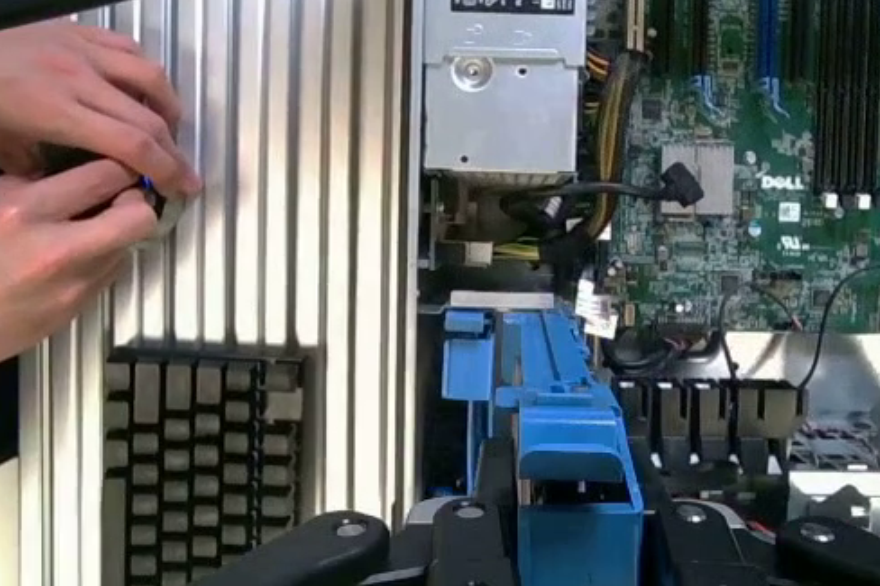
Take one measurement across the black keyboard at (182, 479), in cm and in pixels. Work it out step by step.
Actual size ≈ 11.9 cm
Endpoints: (107, 479), (300, 479)
Apparent size = 300 − 107 = 193 px
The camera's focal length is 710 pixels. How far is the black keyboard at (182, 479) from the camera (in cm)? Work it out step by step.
Distance = focal length × actual size ÷ apparent size = 710 × 11.9 ÷ 193 = 43.8 cm
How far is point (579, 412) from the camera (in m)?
0.131
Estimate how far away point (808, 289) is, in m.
0.447
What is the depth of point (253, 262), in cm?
46.3
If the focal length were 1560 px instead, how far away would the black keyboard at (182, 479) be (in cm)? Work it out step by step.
Distance = focal length × actual size ÷ apparent size = 1560 × 11.9 ÷ 193 = 96.2 cm
